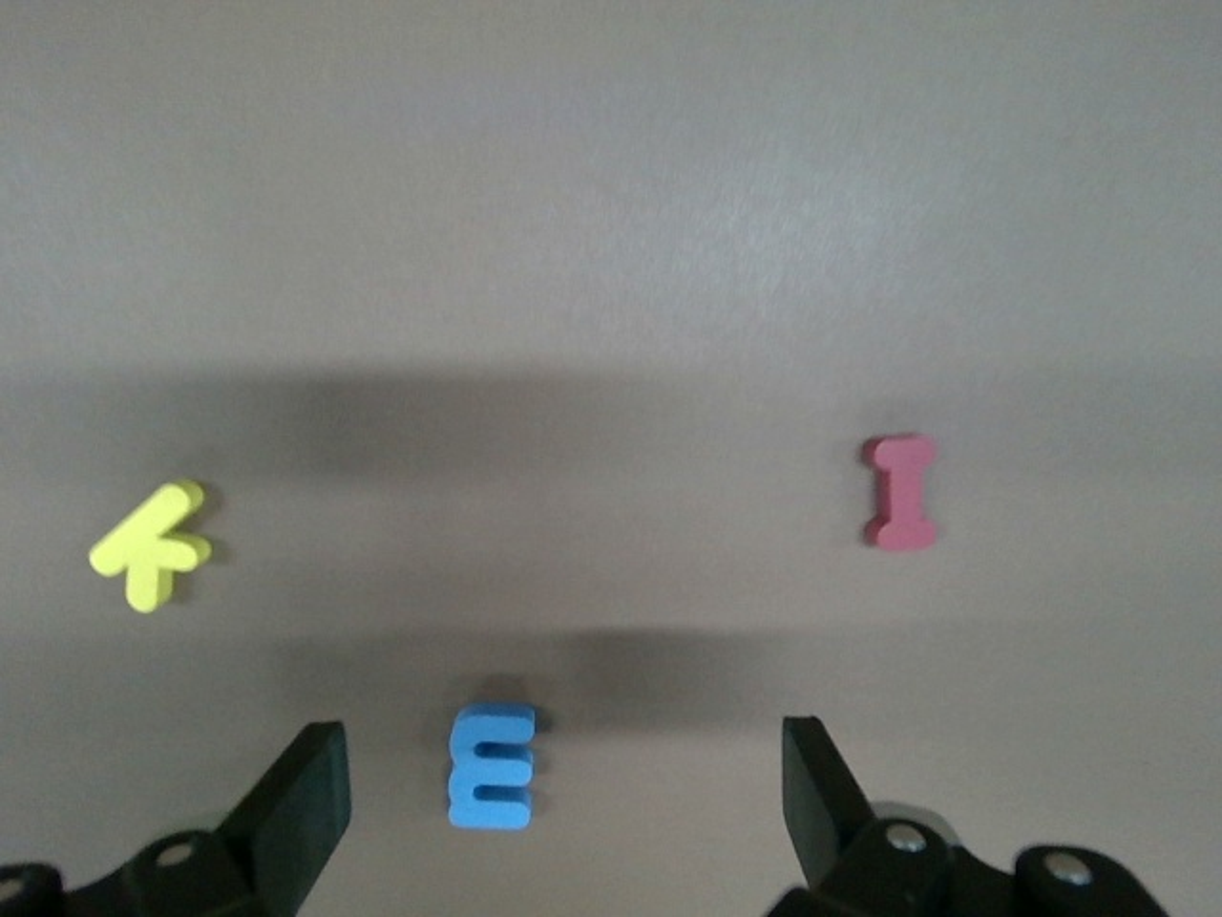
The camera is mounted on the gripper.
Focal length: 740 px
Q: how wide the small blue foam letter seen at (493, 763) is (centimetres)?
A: 2.2cm
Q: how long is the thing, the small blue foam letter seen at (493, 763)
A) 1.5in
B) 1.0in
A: A)
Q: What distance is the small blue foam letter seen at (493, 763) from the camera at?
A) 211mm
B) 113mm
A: A)
